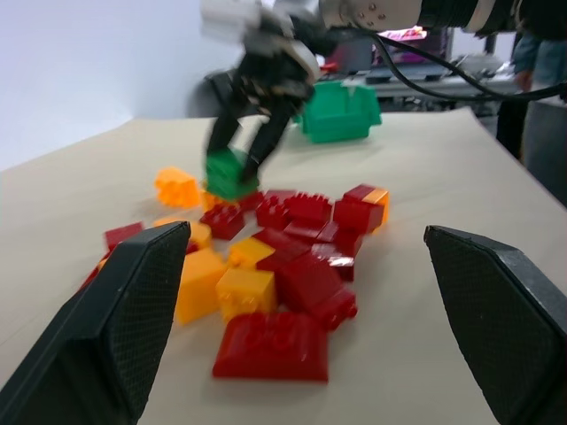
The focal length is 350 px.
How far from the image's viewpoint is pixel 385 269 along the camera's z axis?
25.7 centimetres

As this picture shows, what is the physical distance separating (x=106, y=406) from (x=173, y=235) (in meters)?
0.040

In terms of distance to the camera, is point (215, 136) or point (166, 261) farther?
point (215, 136)

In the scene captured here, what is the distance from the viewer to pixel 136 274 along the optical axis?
2.66 inches

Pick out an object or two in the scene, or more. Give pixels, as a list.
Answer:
- table (443, 177)

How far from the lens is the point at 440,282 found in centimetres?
9.6

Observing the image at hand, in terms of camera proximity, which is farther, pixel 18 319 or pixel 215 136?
pixel 215 136

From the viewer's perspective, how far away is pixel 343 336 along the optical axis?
201 millimetres

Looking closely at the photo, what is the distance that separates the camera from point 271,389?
172 mm

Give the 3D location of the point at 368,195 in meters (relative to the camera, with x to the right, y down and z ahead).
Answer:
(0.075, -0.016, 0.305)

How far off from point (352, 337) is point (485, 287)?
0.138m

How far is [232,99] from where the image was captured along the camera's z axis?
307 millimetres

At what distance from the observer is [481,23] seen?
10.94 inches

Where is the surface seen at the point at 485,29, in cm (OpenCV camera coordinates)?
(16.7, -15.1, 28.2)

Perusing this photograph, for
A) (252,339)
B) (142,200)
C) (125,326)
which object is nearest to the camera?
(125,326)

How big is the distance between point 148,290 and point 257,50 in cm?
23.8

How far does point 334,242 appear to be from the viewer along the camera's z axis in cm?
27.4

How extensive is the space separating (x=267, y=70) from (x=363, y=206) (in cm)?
13.3
